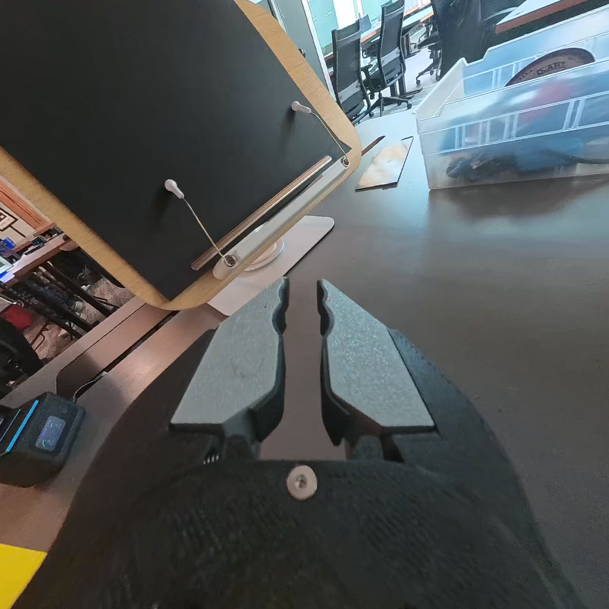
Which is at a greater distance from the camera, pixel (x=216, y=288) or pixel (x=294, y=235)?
pixel (x=294, y=235)
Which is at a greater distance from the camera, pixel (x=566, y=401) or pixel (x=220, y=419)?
pixel (x=566, y=401)
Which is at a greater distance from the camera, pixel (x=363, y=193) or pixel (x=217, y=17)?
pixel (x=363, y=193)
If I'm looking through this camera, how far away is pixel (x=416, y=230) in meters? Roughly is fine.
~0.32 m
